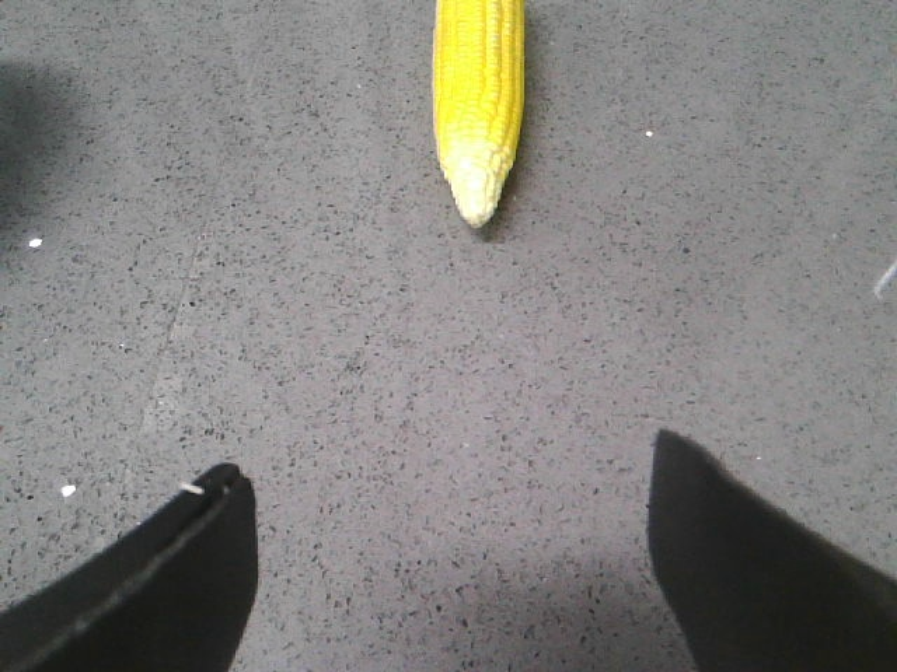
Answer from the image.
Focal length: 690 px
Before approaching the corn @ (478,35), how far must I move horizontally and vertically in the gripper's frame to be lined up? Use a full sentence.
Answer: The alignment correction needed for the corn @ (478,35) in the end effector's frame is 1.2cm to the right and 8.2cm up.
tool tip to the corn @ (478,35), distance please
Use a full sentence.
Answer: The gap from the gripper tips to the corn @ (478,35) is around 29.5cm.
